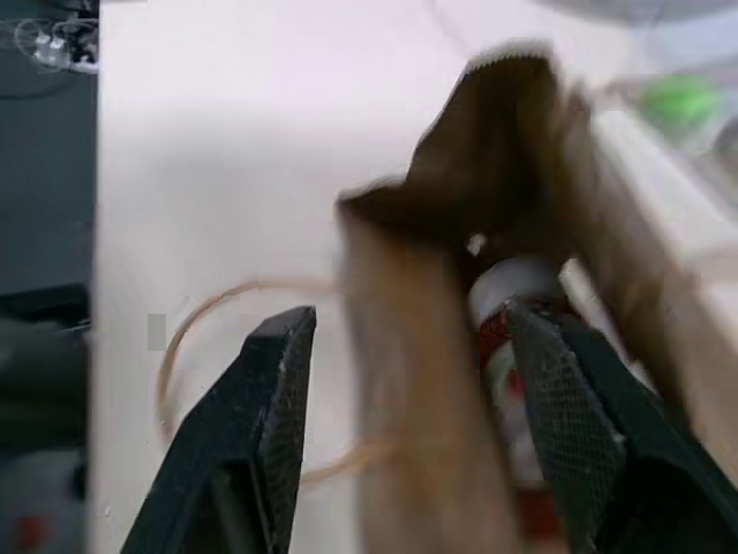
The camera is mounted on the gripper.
1. Distance from the surface at (301, 317) to the surface at (185, 426)?
[A] 0.052 m [B] 0.032 m [C] 0.085 m
B
2. Give me the direct distance from the surface at (650, 405) to the surface at (263, 374).
[A] 0.034 m [B] 0.057 m
B
3. Depth reading at the surface at (608, 536)?
[A] 0.063 m [B] 0.040 m
A
